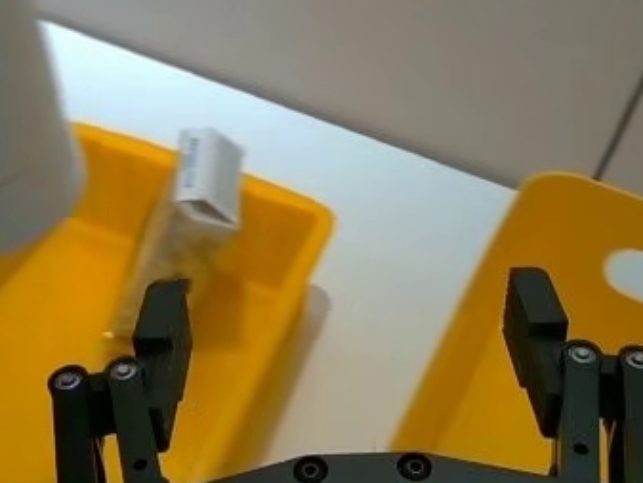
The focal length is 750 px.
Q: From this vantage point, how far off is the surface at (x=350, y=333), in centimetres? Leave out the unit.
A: 45
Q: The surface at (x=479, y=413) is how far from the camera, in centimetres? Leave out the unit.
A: 43
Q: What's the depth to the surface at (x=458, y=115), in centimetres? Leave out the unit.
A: 56
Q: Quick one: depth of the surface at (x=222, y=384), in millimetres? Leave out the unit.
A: 412
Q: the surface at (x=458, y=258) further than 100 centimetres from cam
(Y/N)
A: N.
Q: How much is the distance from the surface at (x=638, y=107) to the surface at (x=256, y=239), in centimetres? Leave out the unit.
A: 28
